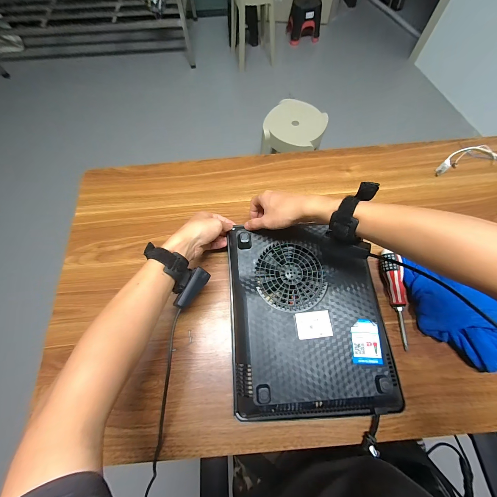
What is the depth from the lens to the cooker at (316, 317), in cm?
41.5
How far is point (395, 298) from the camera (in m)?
0.422
